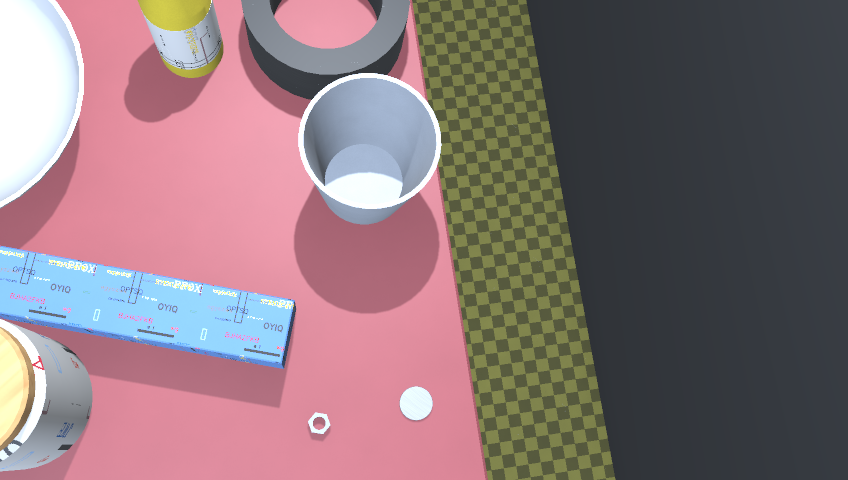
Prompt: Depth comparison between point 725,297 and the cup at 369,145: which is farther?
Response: Point 725,297.

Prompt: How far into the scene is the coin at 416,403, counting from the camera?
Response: 60.2 centimetres.

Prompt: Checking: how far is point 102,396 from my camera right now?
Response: 58.3 centimetres.

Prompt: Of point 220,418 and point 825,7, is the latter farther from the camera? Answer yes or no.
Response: Yes.

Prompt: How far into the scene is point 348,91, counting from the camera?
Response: 56.3 centimetres.

